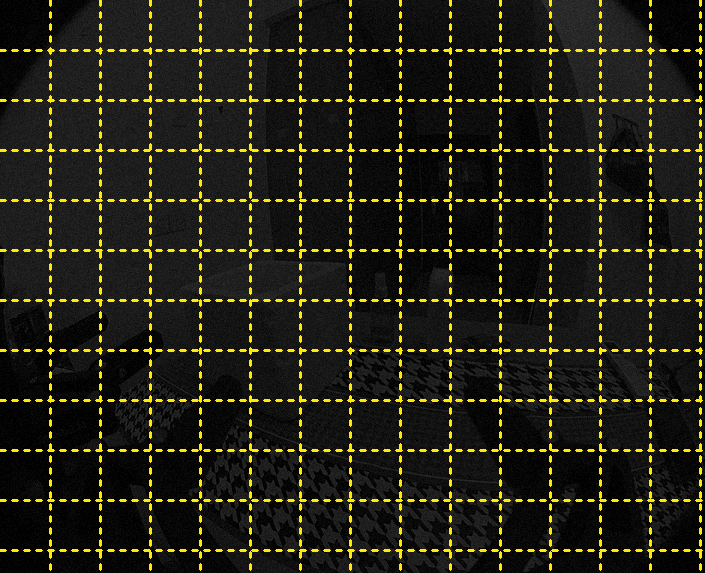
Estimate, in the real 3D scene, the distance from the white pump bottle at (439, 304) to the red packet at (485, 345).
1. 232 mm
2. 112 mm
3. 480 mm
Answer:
2
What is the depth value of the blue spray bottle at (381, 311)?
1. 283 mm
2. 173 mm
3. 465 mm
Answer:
3
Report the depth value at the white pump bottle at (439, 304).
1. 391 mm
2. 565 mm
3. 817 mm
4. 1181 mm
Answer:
1
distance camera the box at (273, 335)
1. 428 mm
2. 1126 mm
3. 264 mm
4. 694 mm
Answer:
3
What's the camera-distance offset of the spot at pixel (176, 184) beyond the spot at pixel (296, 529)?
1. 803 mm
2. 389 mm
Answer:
1
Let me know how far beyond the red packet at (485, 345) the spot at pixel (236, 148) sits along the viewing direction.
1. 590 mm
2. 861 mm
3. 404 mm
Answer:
2
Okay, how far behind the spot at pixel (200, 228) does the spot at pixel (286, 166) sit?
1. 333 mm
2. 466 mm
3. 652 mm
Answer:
1
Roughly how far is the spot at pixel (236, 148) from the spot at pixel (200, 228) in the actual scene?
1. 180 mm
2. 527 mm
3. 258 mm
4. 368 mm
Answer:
2
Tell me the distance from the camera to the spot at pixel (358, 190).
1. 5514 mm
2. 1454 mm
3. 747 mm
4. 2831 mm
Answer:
2
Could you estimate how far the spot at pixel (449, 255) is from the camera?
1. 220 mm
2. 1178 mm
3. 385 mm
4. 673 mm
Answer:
3
